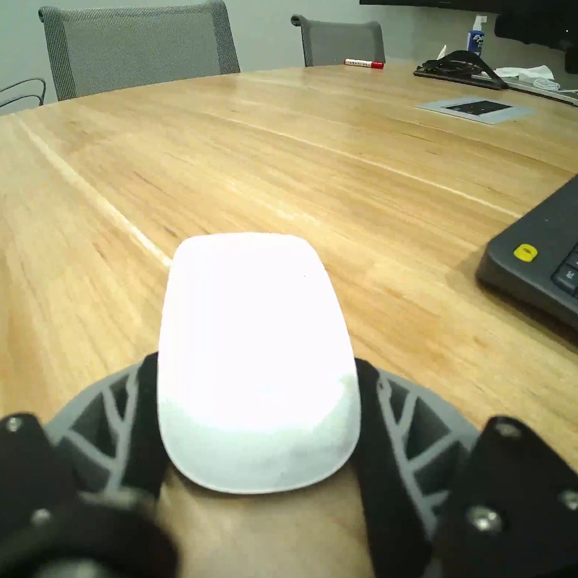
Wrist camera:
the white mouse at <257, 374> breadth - 59 mm
